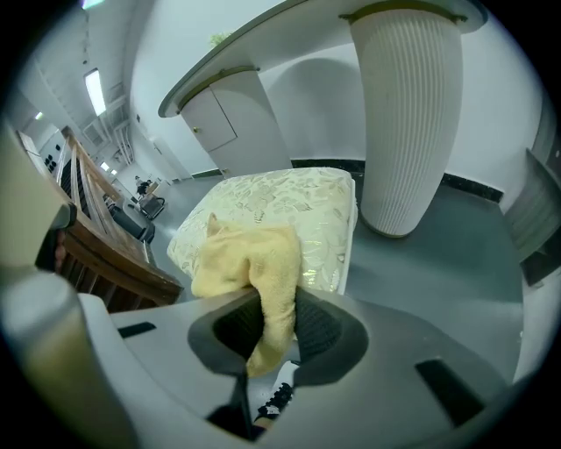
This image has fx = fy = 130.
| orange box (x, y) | no orange box in view |
| pixel of the yellow cloth | x=250, y=260 |
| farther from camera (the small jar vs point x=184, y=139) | can't see any small jar |
